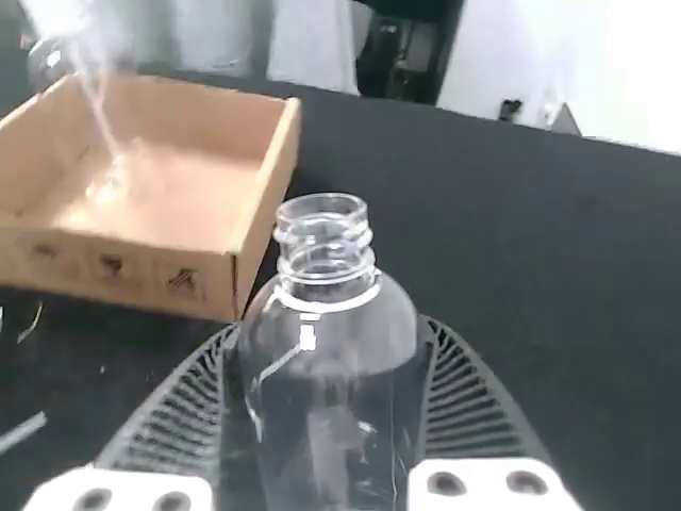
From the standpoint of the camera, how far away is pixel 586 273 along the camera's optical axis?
11.36 inches

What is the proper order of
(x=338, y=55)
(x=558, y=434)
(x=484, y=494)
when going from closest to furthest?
(x=484, y=494) → (x=558, y=434) → (x=338, y=55)

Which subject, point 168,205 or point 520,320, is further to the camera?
point 168,205

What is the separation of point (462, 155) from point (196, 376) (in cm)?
30.2

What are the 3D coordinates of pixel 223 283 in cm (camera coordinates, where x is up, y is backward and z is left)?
(-1.6, -22.4, 5.1)

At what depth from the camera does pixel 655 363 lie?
9.78 inches

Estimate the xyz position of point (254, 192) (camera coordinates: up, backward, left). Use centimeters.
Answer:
(2.8, -23.6, 3.9)

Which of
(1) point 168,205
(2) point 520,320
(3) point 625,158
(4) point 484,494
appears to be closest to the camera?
(4) point 484,494

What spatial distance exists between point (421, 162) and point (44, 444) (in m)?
0.28

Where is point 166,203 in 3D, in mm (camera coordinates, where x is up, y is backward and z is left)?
(27, -297, 103)

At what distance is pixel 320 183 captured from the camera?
0.32m

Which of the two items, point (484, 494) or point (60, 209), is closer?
point (484, 494)

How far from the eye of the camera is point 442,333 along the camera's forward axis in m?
0.11

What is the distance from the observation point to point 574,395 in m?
0.23

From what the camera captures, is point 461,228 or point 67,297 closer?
point 67,297

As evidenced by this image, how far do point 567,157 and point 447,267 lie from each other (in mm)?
168

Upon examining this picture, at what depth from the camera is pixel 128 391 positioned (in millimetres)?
209

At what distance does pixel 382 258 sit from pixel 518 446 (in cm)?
19.9

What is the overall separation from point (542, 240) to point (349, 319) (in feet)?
0.79

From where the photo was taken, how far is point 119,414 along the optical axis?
0.20 metres

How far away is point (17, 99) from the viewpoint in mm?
358

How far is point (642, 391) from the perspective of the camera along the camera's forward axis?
23.6cm

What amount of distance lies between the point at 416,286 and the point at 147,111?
0.714 ft
